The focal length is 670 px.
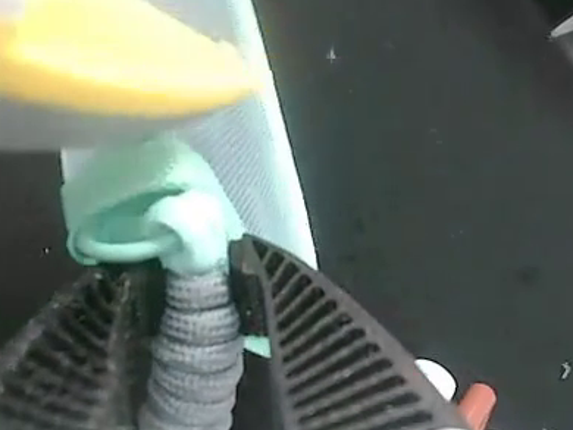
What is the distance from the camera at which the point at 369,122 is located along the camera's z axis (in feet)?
1.091

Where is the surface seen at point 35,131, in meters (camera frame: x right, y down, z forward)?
(-0.035, -0.012, 0.092)

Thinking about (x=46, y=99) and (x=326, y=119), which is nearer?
(x=46, y=99)

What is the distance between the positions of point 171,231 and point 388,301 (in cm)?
19.3

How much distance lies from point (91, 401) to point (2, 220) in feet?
0.511

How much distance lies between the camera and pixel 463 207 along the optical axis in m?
0.342

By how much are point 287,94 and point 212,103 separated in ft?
0.634

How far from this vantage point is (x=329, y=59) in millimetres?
336

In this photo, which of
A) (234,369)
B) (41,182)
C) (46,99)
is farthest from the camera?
(41,182)

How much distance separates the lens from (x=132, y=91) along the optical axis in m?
0.099

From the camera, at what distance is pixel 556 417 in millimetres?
319

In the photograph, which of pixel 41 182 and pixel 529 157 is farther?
pixel 529 157

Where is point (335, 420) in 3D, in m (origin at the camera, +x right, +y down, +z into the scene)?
(0.006, 0.026, 0.089)

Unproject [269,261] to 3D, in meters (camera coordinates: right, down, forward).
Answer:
(-0.003, 0.009, 0.124)

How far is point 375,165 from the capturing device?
323 millimetres

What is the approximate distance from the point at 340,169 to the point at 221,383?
19.8 cm

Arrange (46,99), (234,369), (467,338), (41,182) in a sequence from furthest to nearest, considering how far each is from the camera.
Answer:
(467,338)
(41,182)
(234,369)
(46,99)

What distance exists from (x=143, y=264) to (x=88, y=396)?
3.2 cm

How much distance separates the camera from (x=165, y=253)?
119mm

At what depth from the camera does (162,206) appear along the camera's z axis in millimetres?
119

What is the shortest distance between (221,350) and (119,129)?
44mm

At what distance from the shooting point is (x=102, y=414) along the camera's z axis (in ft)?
0.295
